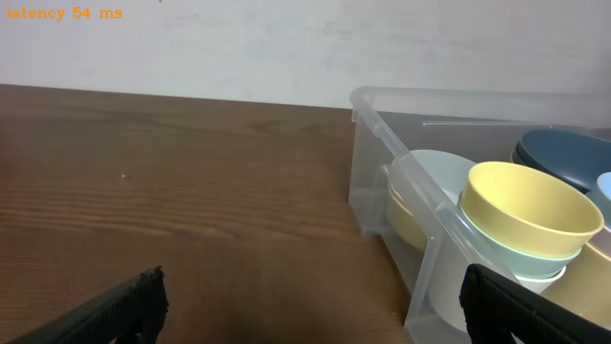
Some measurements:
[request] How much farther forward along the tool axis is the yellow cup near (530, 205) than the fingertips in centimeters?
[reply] approx. 11.7 centimetres
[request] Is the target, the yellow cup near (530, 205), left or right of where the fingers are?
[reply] right
